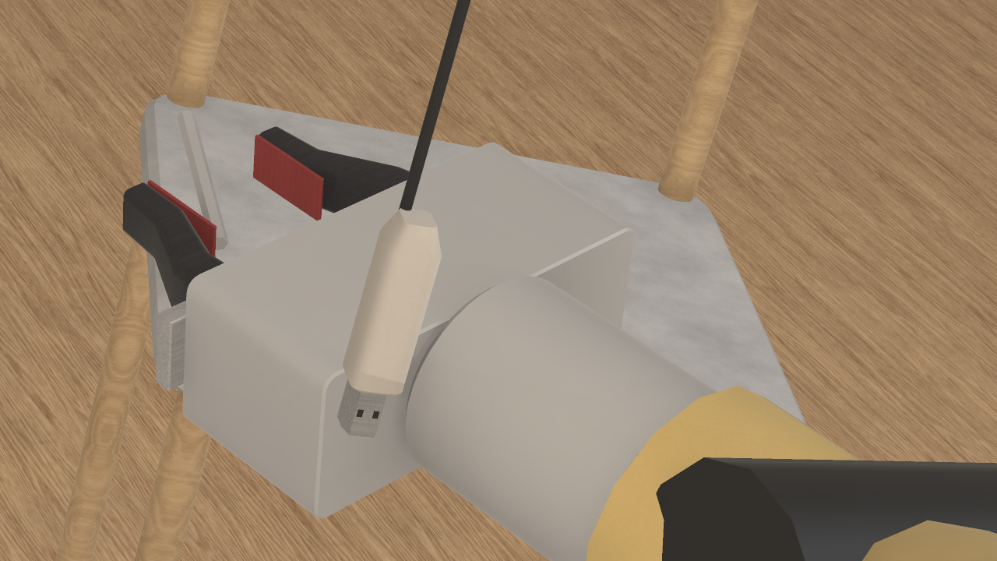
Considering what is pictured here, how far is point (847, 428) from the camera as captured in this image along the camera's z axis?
3040mm

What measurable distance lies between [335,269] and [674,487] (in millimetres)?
127

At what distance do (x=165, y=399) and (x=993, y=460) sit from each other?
0.892m

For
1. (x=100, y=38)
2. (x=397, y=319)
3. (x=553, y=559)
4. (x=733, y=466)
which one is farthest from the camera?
(x=100, y=38)

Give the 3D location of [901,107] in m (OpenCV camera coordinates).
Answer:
(0.536, -0.230, 3.944)

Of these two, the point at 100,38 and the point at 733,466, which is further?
the point at 100,38

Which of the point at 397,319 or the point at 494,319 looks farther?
the point at 494,319

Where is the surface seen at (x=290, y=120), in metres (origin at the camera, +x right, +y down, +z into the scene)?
(-0.153, -0.118, 2.183)

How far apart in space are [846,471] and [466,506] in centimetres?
199.3

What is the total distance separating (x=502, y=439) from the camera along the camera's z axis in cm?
76.4

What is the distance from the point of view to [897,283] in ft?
11.197

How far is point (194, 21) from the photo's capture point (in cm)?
212.7

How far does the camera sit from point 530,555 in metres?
2.642

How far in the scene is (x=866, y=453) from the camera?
3.001 metres

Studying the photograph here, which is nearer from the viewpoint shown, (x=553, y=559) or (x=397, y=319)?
(x=397, y=319)

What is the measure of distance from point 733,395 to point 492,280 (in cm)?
8.4

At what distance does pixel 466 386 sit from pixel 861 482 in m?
0.119

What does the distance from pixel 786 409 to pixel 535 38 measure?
1880mm

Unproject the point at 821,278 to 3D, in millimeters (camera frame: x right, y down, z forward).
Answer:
(367, -2, 3366)

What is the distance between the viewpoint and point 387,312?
0.614 meters

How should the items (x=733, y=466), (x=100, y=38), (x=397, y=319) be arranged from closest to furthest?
(x=397, y=319)
(x=733, y=466)
(x=100, y=38)

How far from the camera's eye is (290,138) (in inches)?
34.66

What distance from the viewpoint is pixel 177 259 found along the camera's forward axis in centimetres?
82.3
